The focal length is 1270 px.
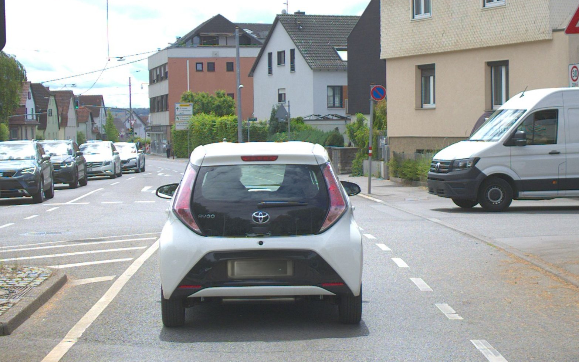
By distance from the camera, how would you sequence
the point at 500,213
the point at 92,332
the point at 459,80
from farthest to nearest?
the point at 459,80 > the point at 500,213 > the point at 92,332

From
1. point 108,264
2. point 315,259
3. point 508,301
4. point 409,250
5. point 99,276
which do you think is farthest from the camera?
point 409,250

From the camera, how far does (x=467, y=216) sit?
82.1 feet

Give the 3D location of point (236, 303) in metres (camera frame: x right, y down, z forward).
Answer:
(-0.40, 0.91, 9.43)

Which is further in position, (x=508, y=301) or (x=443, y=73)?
(x=443, y=73)

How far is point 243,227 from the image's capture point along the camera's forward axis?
9.42m

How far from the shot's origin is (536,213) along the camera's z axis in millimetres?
26097

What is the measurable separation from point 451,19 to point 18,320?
2959cm

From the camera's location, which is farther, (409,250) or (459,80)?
(459,80)

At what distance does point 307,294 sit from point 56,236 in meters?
11.4

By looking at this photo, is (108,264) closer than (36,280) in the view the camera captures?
No

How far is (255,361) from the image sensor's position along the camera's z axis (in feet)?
28.9

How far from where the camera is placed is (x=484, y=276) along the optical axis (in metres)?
14.0

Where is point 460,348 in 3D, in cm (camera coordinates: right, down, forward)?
(123, 121, 920)

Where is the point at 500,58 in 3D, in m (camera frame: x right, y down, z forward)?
(6.01, -3.45, 36.14)

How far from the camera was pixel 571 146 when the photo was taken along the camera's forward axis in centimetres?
2579

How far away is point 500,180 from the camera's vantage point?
25896 millimetres

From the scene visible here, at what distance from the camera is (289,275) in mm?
9566

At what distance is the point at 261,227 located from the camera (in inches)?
373

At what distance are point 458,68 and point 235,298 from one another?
29600mm

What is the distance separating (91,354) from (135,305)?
235cm

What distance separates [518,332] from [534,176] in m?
16.0

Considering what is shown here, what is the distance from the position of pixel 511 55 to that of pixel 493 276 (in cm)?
2255
